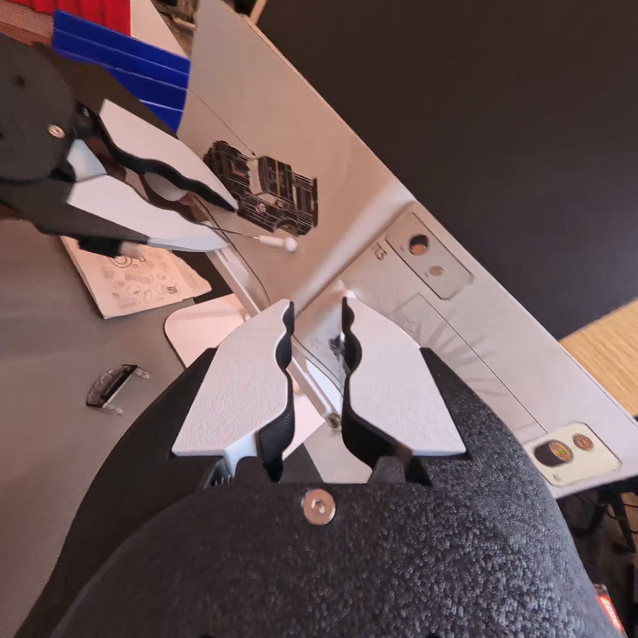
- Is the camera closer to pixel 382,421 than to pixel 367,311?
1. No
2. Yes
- 2
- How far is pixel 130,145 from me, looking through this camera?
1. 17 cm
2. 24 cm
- 1
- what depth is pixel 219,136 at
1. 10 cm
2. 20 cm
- 2
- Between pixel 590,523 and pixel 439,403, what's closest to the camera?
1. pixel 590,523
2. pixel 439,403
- 2
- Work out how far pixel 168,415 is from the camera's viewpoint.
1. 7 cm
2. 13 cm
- 1
